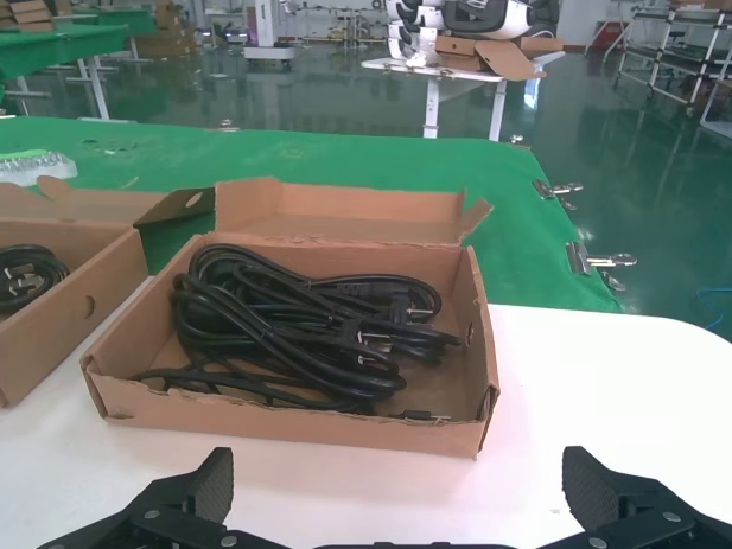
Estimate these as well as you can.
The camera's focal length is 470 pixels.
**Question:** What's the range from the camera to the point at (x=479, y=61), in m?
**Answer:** 1.561 m

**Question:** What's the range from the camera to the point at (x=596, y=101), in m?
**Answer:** 4.100 m

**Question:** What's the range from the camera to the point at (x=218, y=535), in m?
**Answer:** 0.093 m

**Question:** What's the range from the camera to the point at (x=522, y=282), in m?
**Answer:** 0.455 m

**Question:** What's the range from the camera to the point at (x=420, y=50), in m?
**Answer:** 1.626 m

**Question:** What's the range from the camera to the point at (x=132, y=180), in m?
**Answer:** 0.684 m

